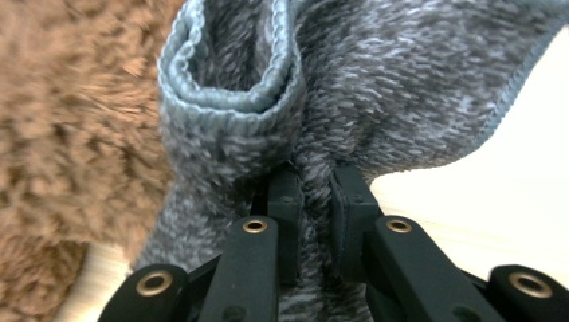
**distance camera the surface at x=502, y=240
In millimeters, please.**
165 millimeters.

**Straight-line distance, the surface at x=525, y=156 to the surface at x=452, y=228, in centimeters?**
7.2 centimeters.

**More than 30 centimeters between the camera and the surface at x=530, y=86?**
No.

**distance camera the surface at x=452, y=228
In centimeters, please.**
17.0 centimeters.

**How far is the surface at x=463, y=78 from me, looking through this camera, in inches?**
3.3 inches.

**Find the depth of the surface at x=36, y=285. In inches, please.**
6.4 inches.

